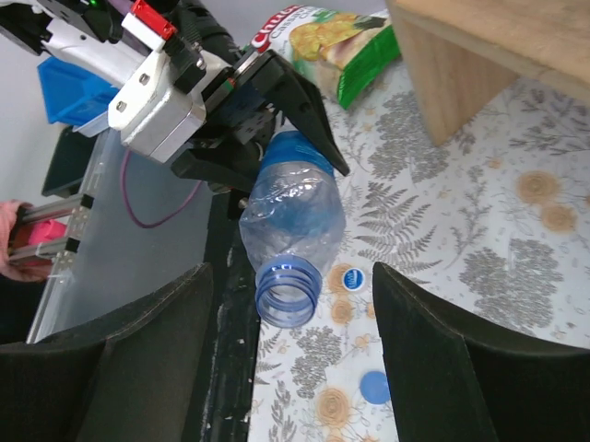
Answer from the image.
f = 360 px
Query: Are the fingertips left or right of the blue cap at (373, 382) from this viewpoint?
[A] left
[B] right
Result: A
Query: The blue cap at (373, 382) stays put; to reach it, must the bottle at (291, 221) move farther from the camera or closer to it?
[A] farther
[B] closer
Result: A
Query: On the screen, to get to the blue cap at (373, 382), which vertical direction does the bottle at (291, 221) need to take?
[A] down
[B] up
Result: A
